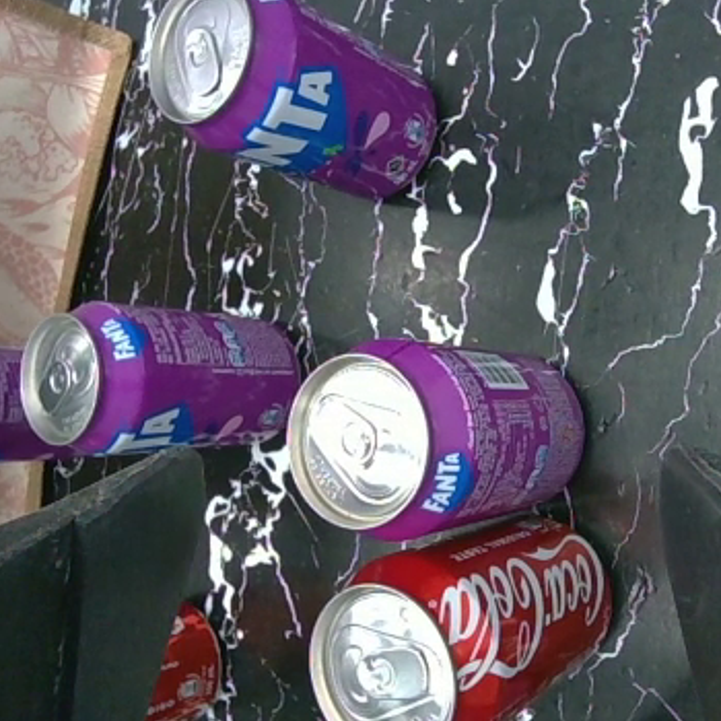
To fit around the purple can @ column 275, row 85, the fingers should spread six centimetres.
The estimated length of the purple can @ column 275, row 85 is twelve centimetres.
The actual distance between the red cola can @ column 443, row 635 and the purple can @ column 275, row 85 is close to twenty centimetres.
